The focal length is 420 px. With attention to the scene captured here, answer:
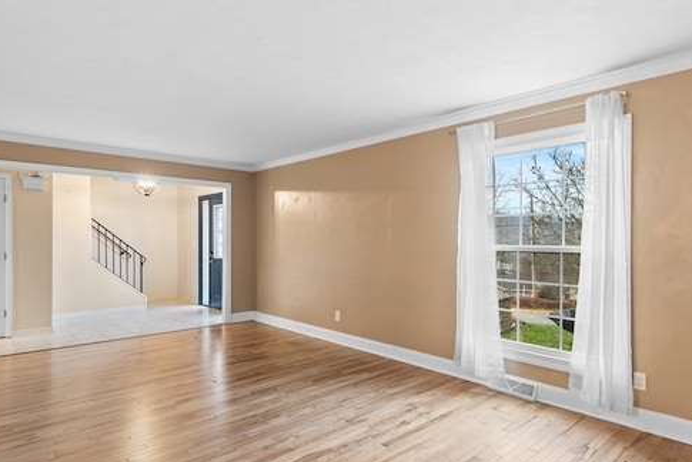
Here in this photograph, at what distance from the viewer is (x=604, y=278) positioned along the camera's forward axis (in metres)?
3.13

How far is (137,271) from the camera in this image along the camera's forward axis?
930cm

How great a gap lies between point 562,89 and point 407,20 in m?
1.76

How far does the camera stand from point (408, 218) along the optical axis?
4716 mm

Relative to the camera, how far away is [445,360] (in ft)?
14.1

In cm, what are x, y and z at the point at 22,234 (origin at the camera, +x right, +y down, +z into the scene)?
(-455, 6, 589)

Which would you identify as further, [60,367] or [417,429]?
[60,367]

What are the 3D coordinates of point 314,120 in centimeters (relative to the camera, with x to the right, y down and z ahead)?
(-33, -118, 452)

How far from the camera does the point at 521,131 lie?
3785mm

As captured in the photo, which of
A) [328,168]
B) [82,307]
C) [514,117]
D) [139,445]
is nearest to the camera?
[139,445]

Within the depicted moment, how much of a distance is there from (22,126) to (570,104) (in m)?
5.59

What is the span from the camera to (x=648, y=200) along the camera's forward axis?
120 inches

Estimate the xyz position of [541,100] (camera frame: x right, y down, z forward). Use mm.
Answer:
(1690, -1123, 3649)

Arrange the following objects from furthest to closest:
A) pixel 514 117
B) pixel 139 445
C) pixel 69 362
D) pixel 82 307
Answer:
pixel 82 307 > pixel 69 362 > pixel 514 117 > pixel 139 445

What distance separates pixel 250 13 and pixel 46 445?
10.0 feet

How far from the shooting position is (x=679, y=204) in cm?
290

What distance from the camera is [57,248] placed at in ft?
25.4

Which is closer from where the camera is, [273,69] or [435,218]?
[273,69]

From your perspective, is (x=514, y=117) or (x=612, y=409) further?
(x=514, y=117)

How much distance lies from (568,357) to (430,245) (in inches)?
66.1

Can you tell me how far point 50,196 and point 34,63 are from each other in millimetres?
3800

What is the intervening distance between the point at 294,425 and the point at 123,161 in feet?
15.1

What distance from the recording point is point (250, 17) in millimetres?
2445
